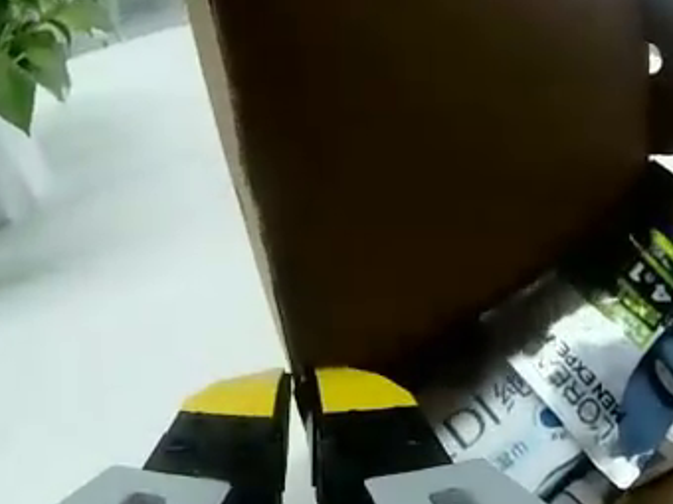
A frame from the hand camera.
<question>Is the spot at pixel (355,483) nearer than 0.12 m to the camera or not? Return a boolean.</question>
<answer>True</answer>
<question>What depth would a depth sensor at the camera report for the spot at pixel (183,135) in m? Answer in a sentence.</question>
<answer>Measured from the camera, the spot at pixel (183,135) is 0.453 m away.</answer>
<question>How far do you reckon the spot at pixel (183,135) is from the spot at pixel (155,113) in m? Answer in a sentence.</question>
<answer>The direct distance between the spot at pixel (183,135) and the spot at pixel (155,113) works out to 0.086 m.</answer>
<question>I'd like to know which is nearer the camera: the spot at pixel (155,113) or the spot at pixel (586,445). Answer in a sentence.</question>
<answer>When the spot at pixel (155,113) and the spot at pixel (586,445) are compared by distance to the camera, the closer is the spot at pixel (586,445).</answer>
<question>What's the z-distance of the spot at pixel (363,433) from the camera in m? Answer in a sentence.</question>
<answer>In camera coordinates, the spot at pixel (363,433) has a depth of 0.084 m.</answer>
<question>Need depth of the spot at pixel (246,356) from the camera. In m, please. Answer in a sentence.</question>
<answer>From the lens, the spot at pixel (246,356) is about 0.263 m away.</answer>
